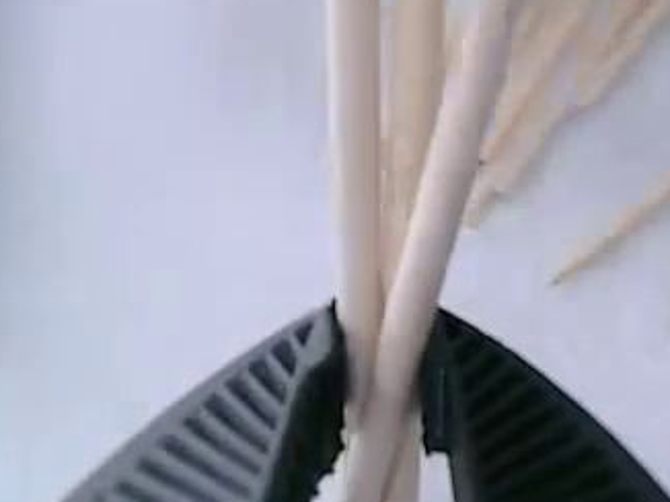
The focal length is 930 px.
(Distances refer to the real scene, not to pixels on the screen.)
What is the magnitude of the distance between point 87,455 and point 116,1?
0.655 feet

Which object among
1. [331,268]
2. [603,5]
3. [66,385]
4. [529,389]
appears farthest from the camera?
[66,385]

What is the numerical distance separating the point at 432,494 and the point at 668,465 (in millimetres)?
82

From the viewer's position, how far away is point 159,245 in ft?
1.22

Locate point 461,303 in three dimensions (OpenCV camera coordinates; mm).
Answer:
(40, 16, 294)

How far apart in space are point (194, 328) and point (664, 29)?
0.21m

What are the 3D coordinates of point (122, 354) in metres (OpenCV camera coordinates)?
(-0.088, 0.042, 0.399)

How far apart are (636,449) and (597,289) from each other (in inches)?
1.87

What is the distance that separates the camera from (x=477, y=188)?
28.0 cm

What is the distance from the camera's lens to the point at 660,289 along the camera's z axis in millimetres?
253

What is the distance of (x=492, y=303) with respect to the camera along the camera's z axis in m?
0.29

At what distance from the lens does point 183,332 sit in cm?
37.5

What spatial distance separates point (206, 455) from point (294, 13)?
0.22 meters

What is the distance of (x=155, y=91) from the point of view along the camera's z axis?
351 mm

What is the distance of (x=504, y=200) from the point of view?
0.904ft

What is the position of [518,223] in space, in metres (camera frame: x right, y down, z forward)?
(0.054, -0.008, 0.275)

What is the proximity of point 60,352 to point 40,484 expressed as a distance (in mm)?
73

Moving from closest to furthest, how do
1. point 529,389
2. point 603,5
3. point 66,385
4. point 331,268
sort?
point 529,389
point 603,5
point 331,268
point 66,385

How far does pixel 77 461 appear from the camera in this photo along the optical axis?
0.43 meters

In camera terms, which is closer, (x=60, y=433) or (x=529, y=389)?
(x=529, y=389)

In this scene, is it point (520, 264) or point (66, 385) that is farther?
point (66, 385)

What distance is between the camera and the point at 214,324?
1.192 ft

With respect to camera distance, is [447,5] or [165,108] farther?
[165,108]
